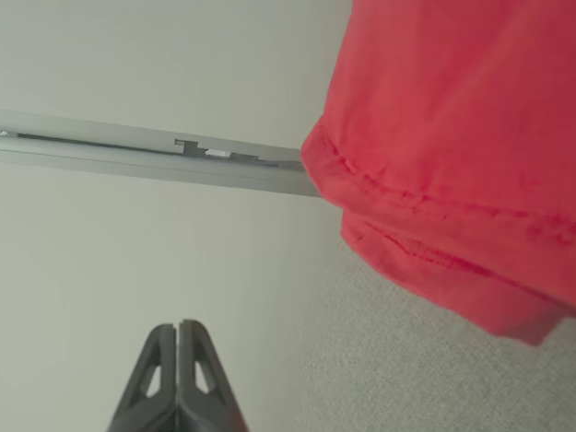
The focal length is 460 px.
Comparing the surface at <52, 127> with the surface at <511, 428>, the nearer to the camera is the surface at <511, 428>.
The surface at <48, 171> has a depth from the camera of 66 centimeters.
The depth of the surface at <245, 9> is 64 centimeters.
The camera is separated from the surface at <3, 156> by 64 centimeters.
